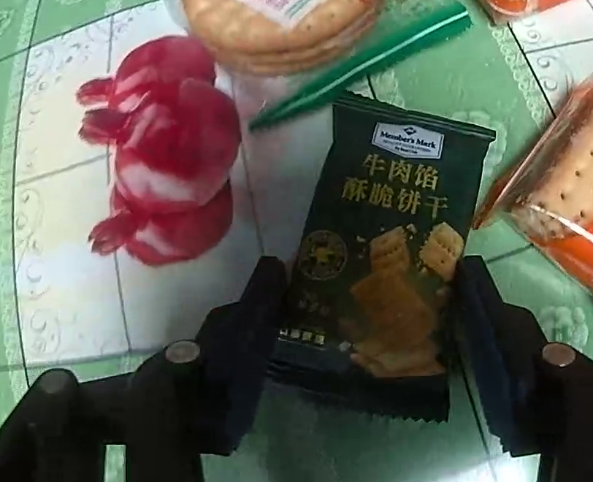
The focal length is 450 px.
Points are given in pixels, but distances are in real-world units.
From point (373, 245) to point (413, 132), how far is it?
0.04 m

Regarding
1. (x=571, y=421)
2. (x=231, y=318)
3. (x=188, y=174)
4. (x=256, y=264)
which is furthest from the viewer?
(x=188, y=174)

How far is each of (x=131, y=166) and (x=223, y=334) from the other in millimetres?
79

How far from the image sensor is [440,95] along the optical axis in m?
0.14

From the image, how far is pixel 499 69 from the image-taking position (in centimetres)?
13.7

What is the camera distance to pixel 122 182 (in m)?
0.14

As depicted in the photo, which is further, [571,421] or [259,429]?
[259,429]

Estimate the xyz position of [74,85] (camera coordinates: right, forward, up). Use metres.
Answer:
(-0.090, 0.155, 0.056)

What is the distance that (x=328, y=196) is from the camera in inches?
4.87

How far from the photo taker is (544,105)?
5.21 inches

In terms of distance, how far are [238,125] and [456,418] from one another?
0.11 metres

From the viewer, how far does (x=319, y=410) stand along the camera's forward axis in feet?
0.40

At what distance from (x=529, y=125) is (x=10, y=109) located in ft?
0.67

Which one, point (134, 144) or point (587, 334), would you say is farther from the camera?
point (134, 144)

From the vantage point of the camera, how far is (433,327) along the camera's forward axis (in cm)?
10.9

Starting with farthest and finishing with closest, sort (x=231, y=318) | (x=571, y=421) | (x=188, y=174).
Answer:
(x=188, y=174)
(x=231, y=318)
(x=571, y=421)

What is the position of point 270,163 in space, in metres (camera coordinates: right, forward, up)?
(-0.008, 0.139, 0.024)

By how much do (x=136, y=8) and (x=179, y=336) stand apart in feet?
0.43

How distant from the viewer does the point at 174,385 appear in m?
0.08

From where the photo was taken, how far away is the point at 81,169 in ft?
0.48

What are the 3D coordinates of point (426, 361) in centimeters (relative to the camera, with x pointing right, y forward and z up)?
(3.1, 10.8, -3.1)

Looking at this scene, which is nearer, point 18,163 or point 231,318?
point 231,318

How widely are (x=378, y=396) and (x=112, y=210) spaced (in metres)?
0.10
